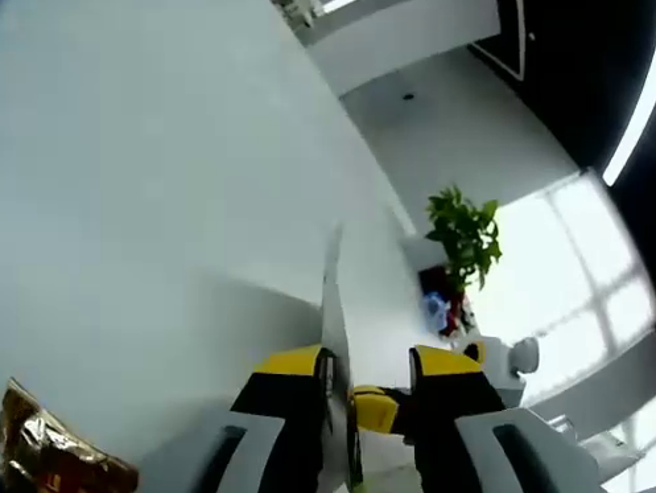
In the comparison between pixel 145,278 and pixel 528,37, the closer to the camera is pixel 145,278.
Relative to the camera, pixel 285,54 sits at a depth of 19.6 inches.
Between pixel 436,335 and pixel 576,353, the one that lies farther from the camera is pixel 576,353.
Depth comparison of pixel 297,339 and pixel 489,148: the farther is pixel 489,148.
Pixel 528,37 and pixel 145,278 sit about 126.6 inches from each other.
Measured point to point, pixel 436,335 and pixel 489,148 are 87.6 inches apart.
